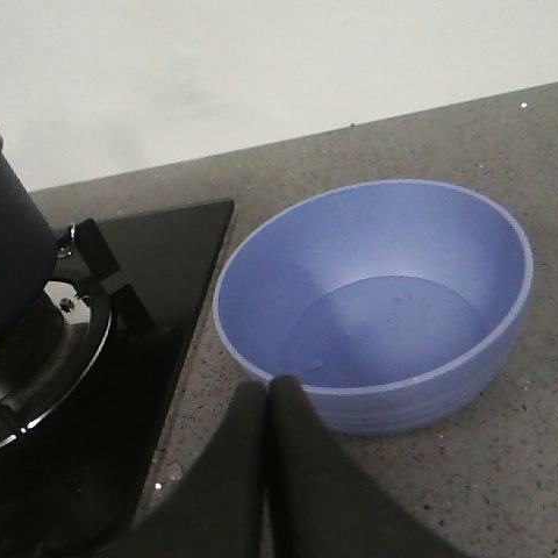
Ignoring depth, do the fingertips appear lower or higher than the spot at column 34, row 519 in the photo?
higher

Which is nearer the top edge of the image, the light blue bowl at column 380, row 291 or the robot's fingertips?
the light blue bowl at column 380, row 291

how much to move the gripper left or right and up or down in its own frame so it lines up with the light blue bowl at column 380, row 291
right by 6.9 centimetres; down by 6.3 centimetres

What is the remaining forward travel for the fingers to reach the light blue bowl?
about 21.5 centimetres

